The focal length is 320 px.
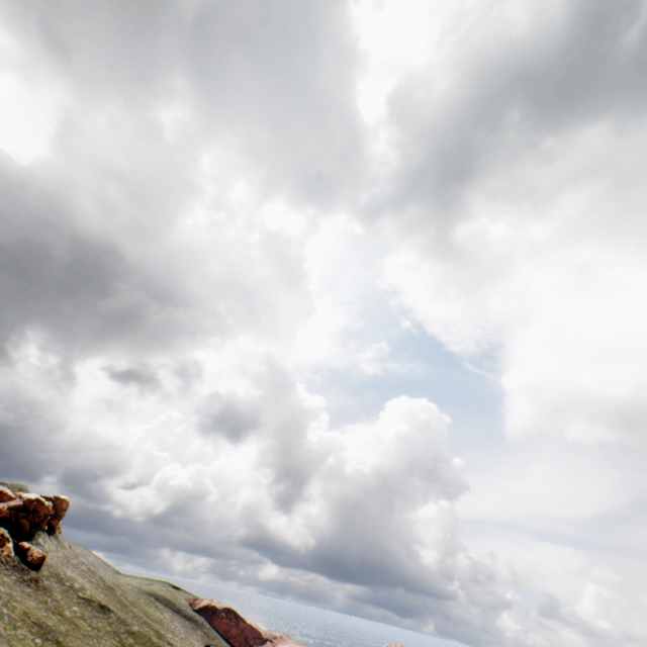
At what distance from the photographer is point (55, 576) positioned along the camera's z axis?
192ft

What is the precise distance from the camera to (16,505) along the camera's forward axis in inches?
2426

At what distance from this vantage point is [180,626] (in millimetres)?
78250

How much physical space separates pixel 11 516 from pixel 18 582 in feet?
49.1

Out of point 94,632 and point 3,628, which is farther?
point 94,632

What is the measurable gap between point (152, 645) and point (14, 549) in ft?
100

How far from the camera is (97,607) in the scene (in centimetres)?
5988

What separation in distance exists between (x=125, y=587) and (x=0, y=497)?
3835cm

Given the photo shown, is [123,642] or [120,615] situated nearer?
[123,642]

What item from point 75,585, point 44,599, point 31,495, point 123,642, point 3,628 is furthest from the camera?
point 31,495

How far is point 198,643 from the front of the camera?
76062mm

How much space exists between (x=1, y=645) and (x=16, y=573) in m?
23.8

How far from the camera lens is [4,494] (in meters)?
62.7

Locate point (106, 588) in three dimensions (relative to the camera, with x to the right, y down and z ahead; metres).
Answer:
(-47.47, 58.09, 70.81)

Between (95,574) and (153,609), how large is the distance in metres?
16.6

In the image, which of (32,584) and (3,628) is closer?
(3,628)

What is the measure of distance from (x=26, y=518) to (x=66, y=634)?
26.7 metres

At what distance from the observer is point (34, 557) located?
184 feet

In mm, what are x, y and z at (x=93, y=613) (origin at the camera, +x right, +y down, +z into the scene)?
(-40679, 51229, 57219)

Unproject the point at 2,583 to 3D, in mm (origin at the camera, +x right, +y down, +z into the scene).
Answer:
(-47191, 38273, 47562)

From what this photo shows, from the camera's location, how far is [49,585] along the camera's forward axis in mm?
55156

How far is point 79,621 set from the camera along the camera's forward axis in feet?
172

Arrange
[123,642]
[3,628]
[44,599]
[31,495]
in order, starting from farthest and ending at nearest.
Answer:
[31,495] > [123,642] > [44,599] > [3,628]
